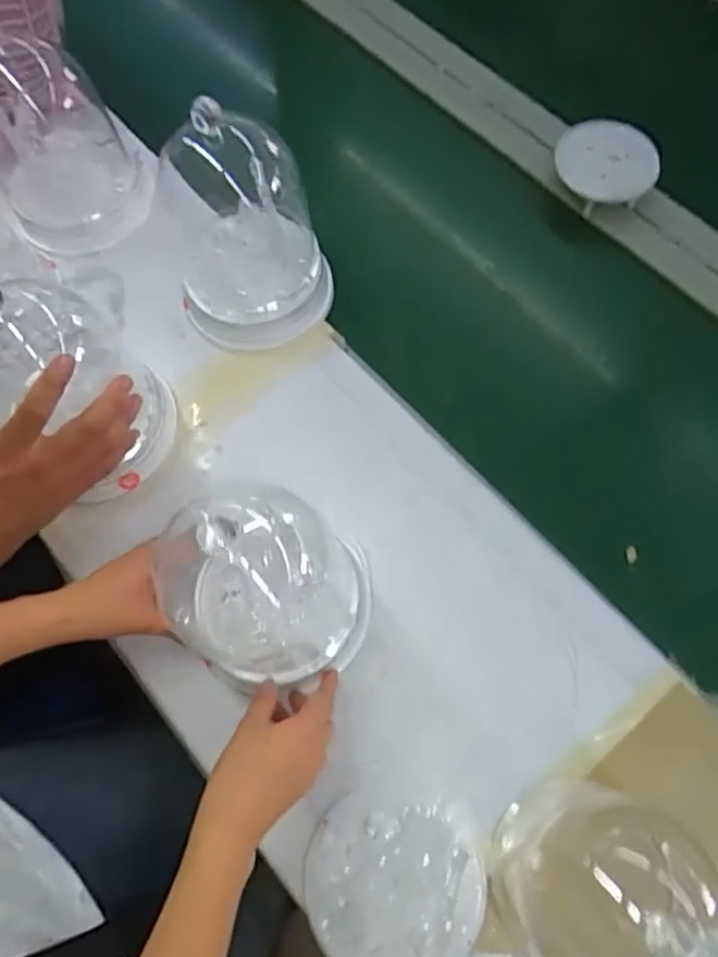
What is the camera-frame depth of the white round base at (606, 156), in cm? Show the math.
Opposite edges: (554, 162), (660, 162)
True size parallel to the image plane ≈ 10.8 cm
Size in the image = 660 − 554 = 106 px
Focal length ≈ 660 px
Distance from the camera = focal length × true size / size in the image = 660 × 10.8 / 106 = 67.2 cm
